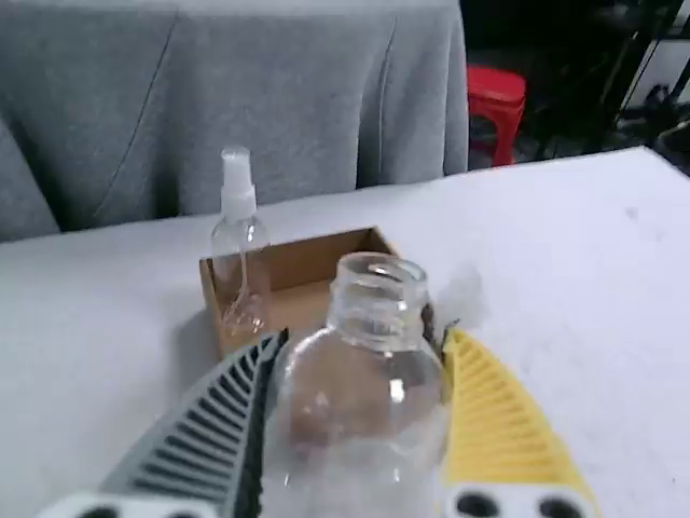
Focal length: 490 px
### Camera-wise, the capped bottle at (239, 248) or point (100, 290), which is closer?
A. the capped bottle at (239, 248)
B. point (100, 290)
A

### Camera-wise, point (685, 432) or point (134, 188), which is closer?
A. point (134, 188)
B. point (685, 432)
B

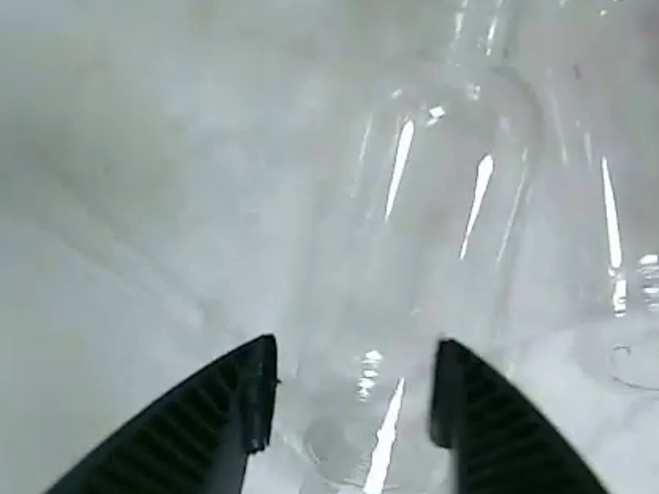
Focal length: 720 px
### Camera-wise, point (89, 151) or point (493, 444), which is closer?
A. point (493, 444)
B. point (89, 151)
A

